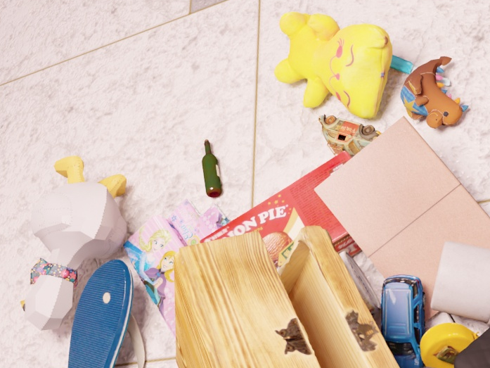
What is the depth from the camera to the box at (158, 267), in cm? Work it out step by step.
Edge pixels: (216, 206), (162, 317)
Actual size across the line of sight ≈ 18.0 cm
Size in the image = √((216 − 162)² + (317 − 206)²) = 123 px
Focal length ≈ 650 px
Distance from the camera = focal length × actual size / size in the image = 650 × 18.0 / 123 = 95.1 cm
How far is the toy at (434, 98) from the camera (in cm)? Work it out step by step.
Edge pixels: (430, 60), (452, 125)
Actual size across the line of sight ≈ 9.2 cm
Size in the image = √((452 − 430)² + (125 − 60)²) = 69 px
Distance from the camera = focal length × actual size / size in the image = 650 × 9.2 / 69 = 86.7 cm
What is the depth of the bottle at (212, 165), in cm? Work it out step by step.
Edge pixels: (207, 140), (215, 198)
Actual size across the line of sight ≈ 9.1 cm
Size in the image = √((215 − 207)² + (198 − 140)²) = 59 px
Distance from the camera = focal length × actual size / size in the image = 650 × 9.1 / 59 = 100.3 cm
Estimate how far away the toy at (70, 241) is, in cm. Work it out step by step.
Edge pixels: (113, 174), (40, 329)
Actual size across the line of sight ≈ 26.3 cm
Size in the image = √((113 − 40)² + (329 − 174)²) = 171 px
Distance from the camera = focal length × actual size / size in the image = 650 × 26.3 / 171 = 100.0 cm
